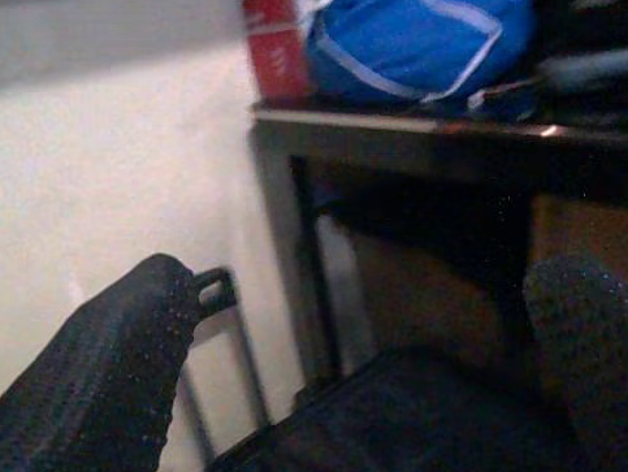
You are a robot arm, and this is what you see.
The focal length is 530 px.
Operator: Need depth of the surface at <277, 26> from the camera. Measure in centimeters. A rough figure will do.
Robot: 77 cm
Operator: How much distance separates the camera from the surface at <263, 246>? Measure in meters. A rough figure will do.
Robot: 0.92 m
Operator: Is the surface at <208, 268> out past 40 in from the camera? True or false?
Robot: False
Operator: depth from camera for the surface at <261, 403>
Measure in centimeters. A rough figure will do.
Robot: 93 cm
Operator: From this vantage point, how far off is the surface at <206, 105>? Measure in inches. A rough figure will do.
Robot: 32 in
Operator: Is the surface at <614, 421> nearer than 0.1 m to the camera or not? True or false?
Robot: True
